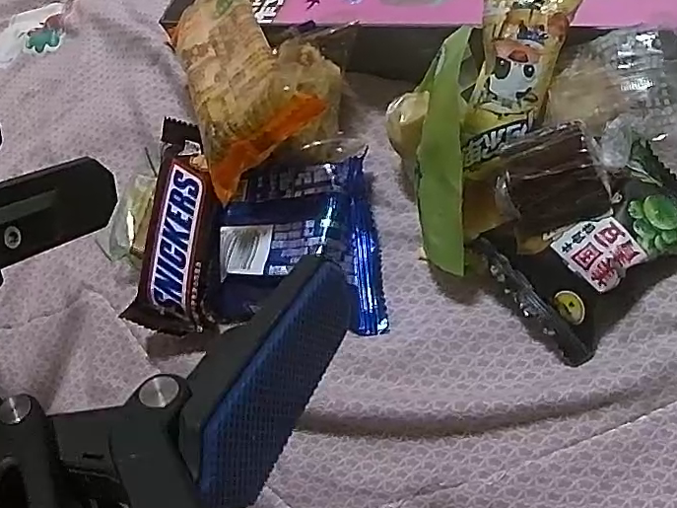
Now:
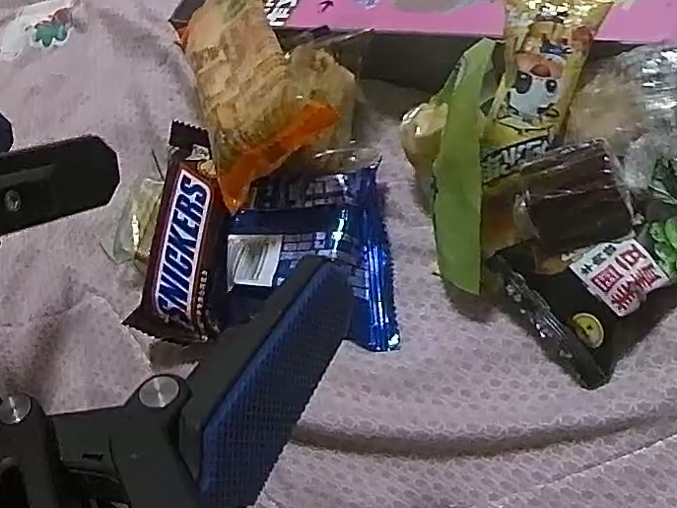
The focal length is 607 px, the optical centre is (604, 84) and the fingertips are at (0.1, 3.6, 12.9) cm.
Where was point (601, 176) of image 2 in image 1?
[578, 155]
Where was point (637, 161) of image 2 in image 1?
[613, 141]
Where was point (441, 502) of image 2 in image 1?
[432, 481]
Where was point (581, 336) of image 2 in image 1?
[564, 314]
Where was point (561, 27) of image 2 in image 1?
[537, 13]
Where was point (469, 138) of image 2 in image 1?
[450, 124]
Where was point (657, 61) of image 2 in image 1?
[632, 44]
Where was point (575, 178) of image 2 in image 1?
[553, 159]
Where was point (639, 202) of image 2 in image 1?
[616, 181]
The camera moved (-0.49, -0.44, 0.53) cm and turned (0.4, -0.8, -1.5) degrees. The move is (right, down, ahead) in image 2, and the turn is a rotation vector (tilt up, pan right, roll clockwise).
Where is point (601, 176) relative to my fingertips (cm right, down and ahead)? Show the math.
Match in image 1: (578, 155)
Lens distortion: small
Corrected for the turn = (578, 155) rotated by (-0.4, 0.8, 1.5) degrees = (585, 159)
Parallax in y = 159 - 176 = -17 px
Pixels from centre = 159 - 84 = 75 px
Depth = (focal length * move down - pixels from centre * move ahead) / parallax = (607 * (-0.44) - 75 * 0.53) / (-17) = (-267.08 - 39.75) / (-17) = -306.83 / (-17) = 18.0 cm
Right of the camera = (x - centre x) * depth / focal length = (601 - 604) * 18.0 / 607 = -0.1 cm
Down from the camera = (y - centre y) * depth / focal length = (176 - 84) * 18.0 / 607 = 2.7 cm
From the fingertips = (right, down, depth) - fingertips = (-0.1, 2.7, 18.0) - (0.1, 3.6, 12.9) = (-0.2, -0.9, 5.1) cm
Would closing now pinch that exact spot? no
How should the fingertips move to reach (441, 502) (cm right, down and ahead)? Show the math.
Match in image 1: (432, 481)
Lens distortion: too large to triangulate
Depth by eye ≈ 14.3 cm
Right of the camera ≈ -4.8 cm
Down from the camera ≈ 12.3 cm
From the fingertips = (right, down, depth) - fingertips = (-4.8, 12.3, 14.3) - (0.1, 3.6, 12.9) = (-4.9, 8.7, 1.4) cm
Would closing now pinch that exact spot? no
